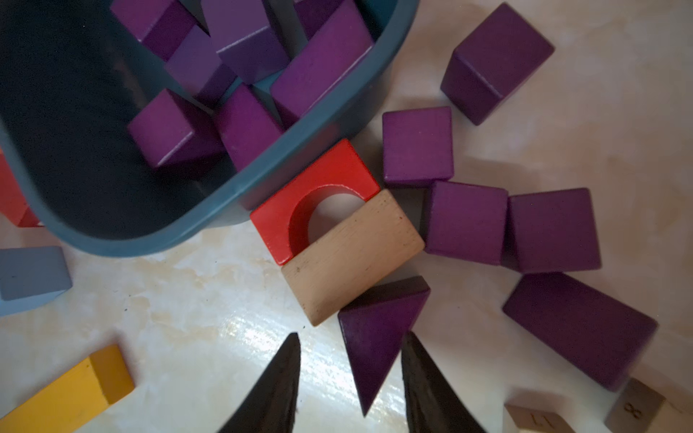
Tell me the along-axis distance from the gripper's tips to the purple wedge brick near (340,44).
7.8 cm

Is the plain tan block near (374,241) left or right of the gripper, and by how much?
1.1 cm to the right

Estimate the distance from the camera to the plain tan block near (374,241).
10.5 cm

i need the depth for the red arch block near (338,173)
11.0 cm

Exercise: find the lateral displacement from the fingertips to the purple wedge brick near (340,44).
0.5 cm to the left

Which one, up or down in the camera frame, makes the tool point straight at the plain tan block near (374,241)?
up

